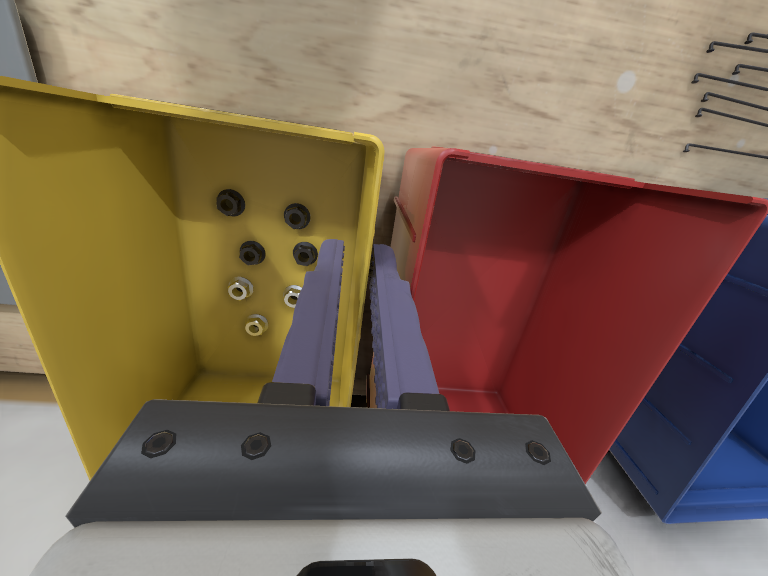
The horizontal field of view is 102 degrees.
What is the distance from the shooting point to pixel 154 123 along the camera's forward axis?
7.95 inches

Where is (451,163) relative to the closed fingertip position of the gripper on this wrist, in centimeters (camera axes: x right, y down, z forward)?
(6.5, -7.6, 6.6)

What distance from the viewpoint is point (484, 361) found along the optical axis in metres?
0.32

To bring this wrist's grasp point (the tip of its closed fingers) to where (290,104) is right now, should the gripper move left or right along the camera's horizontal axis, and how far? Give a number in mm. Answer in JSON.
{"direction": "left", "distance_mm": 50}

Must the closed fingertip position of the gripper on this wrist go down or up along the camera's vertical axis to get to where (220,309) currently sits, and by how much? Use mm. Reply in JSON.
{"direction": "down", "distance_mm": 36}

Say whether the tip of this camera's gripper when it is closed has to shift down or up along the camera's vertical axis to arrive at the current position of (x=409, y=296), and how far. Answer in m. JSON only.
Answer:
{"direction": "down", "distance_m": 0.020}

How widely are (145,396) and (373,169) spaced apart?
0.768 ft

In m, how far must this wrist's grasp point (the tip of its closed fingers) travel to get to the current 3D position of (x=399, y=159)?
0.11

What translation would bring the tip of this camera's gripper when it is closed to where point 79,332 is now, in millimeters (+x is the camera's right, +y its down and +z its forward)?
(-147, 41, -2)

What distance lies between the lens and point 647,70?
0.712 ft

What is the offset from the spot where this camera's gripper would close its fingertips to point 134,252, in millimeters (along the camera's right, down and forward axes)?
(-145, -6, 31)

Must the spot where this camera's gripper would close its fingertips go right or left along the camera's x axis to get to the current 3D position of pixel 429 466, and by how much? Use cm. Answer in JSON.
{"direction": "right", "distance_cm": 2.2}

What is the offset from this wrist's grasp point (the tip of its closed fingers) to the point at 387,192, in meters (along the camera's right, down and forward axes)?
(0.017, -0.058, 0.077)

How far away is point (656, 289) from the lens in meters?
0.18

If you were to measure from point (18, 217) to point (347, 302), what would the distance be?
19.6 centimetres

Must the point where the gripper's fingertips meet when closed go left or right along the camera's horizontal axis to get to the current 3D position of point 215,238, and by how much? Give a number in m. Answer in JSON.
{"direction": "left", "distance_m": 0.120}

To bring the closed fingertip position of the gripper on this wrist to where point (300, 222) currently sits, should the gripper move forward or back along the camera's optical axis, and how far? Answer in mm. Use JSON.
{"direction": "forward", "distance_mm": 70}

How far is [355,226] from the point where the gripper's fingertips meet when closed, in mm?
89

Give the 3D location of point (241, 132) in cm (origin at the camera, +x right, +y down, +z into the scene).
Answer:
(-9.9, -10.9, 21.6)
